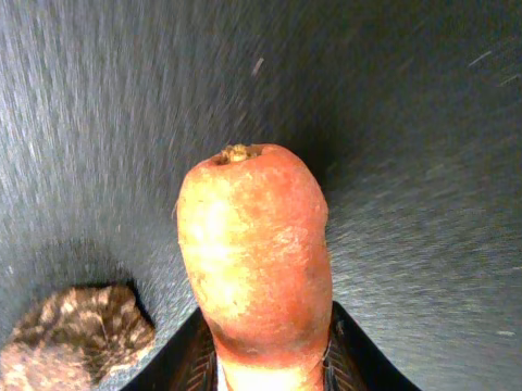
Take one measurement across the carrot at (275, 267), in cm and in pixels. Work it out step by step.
True span ≈ 3.1 cm
Endpoints: (189, 273), (330, 264)
Apparent span = √((330 - 189)² + (273 - 264)²) = 141 px
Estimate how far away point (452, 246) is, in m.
0.112
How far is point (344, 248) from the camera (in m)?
0.111
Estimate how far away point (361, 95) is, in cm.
9.6
